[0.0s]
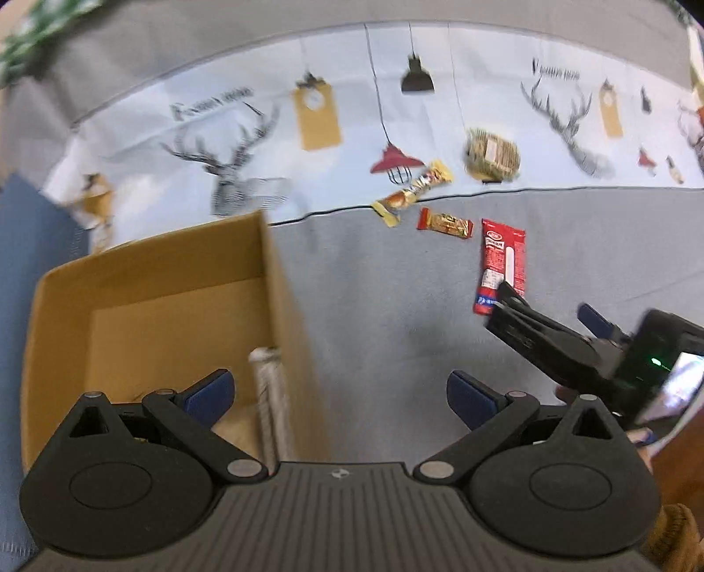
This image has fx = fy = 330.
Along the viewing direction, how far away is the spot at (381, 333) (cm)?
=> Depth: 31.9 cm.
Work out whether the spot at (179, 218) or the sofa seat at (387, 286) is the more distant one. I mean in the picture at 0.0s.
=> It would be the spot at (179, 218).
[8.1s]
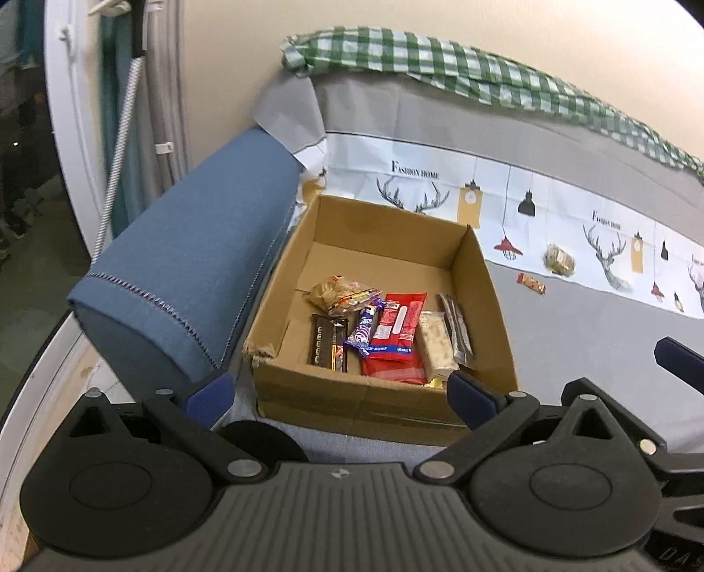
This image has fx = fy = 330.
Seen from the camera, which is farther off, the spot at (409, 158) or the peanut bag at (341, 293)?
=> I'd go with the spot at (409, 158).
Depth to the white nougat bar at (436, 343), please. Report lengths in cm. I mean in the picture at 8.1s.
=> I'd say 39.7 cm.
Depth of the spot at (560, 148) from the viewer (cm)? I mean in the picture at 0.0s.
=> I'd estimate 41.8 cm.
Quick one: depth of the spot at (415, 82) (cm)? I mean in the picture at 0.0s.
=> Its depth is about 40.1 cm.
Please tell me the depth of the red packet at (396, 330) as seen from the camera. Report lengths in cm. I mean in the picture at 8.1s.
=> Its depth is about 41.3 cm.
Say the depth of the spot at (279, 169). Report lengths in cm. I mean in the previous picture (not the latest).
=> Somewhere near 42.1 cm.
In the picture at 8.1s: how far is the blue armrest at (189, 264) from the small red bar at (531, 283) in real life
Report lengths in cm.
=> I get 60.9 cm.
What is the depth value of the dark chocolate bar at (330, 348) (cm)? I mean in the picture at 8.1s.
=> It's roughly 38.9 cm from the lens.
